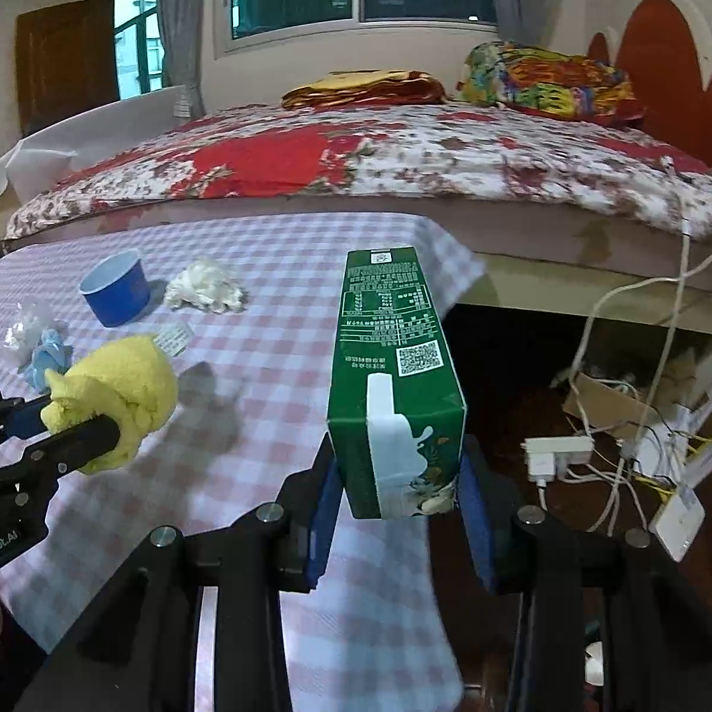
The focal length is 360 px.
Query: Hey, how wide's the green milk carton? [inches] Just the number.
Result: 1.4
Query: which is deeper the small paper label at (174, 338) or the green milk carton
Result: small paper label
